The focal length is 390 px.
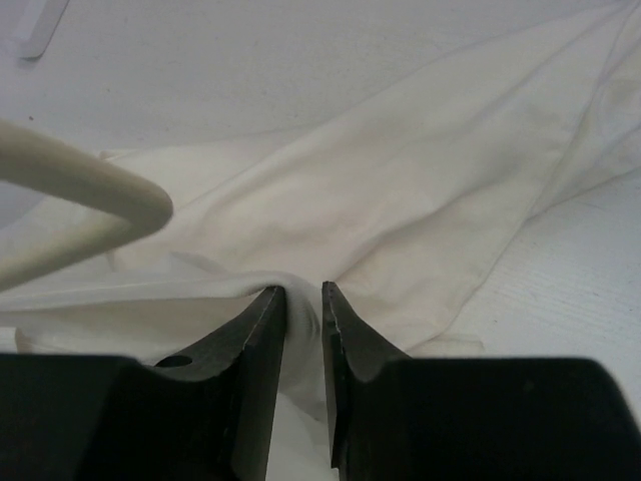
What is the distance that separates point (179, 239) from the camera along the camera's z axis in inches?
12.10

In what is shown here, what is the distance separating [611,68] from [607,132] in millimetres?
42

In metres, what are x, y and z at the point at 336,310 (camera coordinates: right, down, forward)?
(0.004, 0.018, 0.112)

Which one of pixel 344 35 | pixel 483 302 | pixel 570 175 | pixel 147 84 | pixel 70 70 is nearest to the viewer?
pixel 570 175

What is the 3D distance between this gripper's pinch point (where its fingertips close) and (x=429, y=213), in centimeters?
14.9

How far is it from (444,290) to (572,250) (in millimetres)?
92

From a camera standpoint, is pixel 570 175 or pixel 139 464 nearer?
pixel 139 464

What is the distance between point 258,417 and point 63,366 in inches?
3.02

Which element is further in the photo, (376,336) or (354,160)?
(354,160)

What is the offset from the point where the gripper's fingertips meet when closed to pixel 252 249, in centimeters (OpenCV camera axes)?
(-4.6, -1.5, 15.2)

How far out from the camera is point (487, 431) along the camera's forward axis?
0.030m

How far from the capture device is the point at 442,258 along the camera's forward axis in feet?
0.913

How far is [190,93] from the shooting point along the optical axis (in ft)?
1.248

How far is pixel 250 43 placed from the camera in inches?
14.60

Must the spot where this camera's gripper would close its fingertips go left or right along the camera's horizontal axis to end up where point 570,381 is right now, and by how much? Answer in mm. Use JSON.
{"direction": "right", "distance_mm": 27}

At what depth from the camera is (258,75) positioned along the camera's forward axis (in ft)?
1.188

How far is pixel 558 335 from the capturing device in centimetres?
26.1

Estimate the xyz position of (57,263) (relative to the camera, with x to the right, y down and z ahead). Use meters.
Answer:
(-0.072, 0.005, 0.106)

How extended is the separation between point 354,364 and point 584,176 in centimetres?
24.8

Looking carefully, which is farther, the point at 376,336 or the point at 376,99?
the point at 376,99

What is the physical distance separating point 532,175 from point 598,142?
0.040 m

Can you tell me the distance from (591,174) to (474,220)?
76 millimetres

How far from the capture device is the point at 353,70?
0.336 m

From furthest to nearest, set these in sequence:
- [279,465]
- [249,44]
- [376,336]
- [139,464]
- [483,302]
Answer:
[249,44], [279,465], [483,302], [376,336], [139,464]

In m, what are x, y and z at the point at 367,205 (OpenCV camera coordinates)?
(0.033, -0.029, 0.281)

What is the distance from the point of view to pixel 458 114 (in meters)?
0.268

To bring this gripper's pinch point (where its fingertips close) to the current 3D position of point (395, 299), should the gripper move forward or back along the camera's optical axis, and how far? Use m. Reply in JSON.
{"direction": "forward", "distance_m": 0.121}
